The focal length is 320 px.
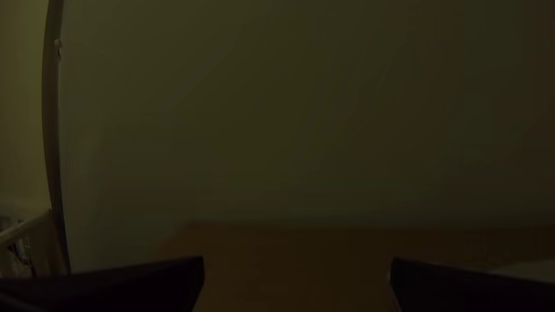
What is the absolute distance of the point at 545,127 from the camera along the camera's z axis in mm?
499

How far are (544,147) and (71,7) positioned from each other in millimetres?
1116

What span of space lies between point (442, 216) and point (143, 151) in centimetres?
61.0

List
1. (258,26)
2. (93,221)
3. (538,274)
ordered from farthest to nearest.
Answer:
1. (93,221)
2. (258,26)
3. (538,274)

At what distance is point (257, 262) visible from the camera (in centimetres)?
41.7

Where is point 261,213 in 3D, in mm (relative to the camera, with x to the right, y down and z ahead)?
(-30, 109, 594)

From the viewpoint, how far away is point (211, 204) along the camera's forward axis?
0.601 meters

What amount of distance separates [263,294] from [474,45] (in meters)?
0.569

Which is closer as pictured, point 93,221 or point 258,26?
point 258,26

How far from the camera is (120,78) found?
58.1 centimetres

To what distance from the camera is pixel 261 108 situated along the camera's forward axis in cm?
56.3

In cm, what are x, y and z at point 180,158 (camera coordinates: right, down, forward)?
(-18.7, 0.3, 59.3)

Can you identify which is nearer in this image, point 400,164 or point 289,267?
point 289,267

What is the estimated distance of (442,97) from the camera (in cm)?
52.4

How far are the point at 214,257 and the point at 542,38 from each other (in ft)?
2.555

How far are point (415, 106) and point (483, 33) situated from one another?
0.221 meters

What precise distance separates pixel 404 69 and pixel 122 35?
0.557 m

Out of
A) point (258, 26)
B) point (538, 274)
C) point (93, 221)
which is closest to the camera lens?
point (538, 274)

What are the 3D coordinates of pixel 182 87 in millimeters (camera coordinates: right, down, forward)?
(-180, -132, 572)

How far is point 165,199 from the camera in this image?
61.0 centimetres

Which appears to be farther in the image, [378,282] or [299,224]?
[299,224]

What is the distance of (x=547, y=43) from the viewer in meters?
0.469

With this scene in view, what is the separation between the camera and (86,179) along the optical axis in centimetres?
62.6
